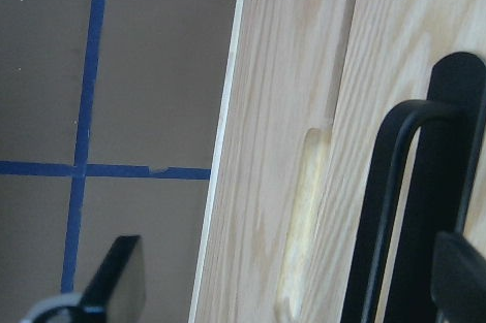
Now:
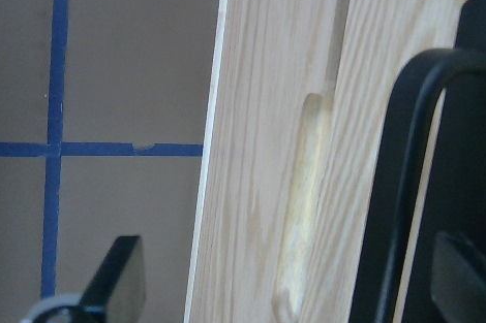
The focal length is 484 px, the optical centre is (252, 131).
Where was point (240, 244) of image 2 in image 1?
[245, 258]
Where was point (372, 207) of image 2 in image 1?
[363, 220]
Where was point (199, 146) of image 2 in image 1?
[207, 170]
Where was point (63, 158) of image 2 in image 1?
[87, 178]
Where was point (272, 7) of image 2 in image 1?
[279, 53]
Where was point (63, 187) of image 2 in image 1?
[85, 204]
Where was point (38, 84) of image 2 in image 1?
[69, 112]
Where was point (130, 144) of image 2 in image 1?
[147, 167]
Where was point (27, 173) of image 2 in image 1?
[54, 191]
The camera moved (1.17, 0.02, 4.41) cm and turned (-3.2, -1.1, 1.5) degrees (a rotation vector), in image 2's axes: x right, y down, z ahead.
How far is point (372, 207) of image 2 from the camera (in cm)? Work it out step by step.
In image 1: (363, 220)
Lens distortion: small
Without the rotation = (363, 220) rotated by (3.2, 1.1, -1.5) degrees = (374, 190)
Parallax in y = 190 - 207 = -17 px
Pixels from centre = 190 - 131 = 59 px
Depth = (focal length * move down - pixels from centre * move ahead) / parallax = (484 * 0.02 - 59 * 4.41) / (-17) = (9.68 - 260.19) / (-17) = -250.51 / (-17) = 14.7 cm
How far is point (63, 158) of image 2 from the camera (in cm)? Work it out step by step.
In image 1: (87, 178)
Lens distortion: small
Without the rotation = (87, 178) rotated by (3.2, 1.1, -1.5) degrees = (99, 155)
Parallax in x = 99 - 63 = 36 px
Pixels from centre = 99 - 252 = -153 px
Depth = (focal length * move right - pixels from centre * move ahead) / parallax = (484 * 1.17 - (-153) * 4.41) / 36 = (566.28 - (-674.73)) / 36 = 1241.01 / 36 = 34.5 cm
